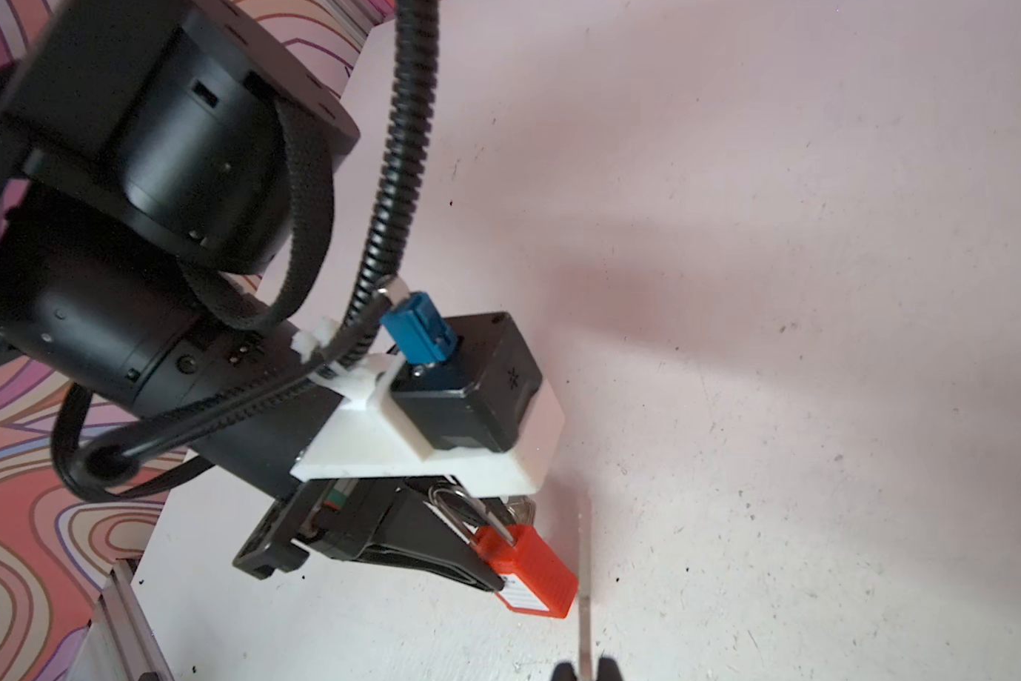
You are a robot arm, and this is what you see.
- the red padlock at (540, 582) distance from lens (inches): 9
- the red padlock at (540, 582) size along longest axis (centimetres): 6
